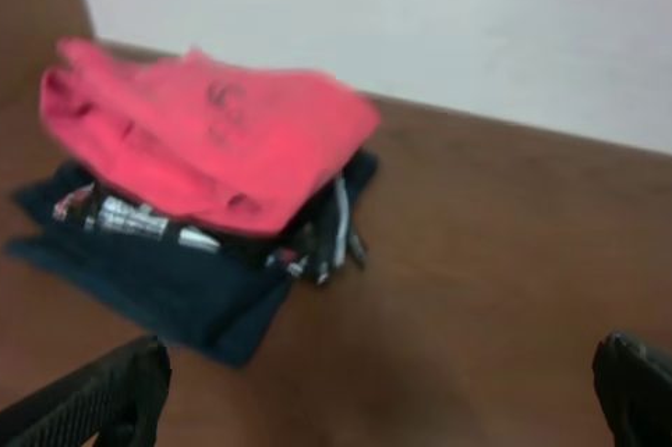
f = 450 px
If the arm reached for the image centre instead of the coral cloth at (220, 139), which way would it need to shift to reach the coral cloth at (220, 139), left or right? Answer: Left.
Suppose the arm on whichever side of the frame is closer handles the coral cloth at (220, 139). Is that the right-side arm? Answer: No.
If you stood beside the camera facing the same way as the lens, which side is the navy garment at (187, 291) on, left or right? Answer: Left.
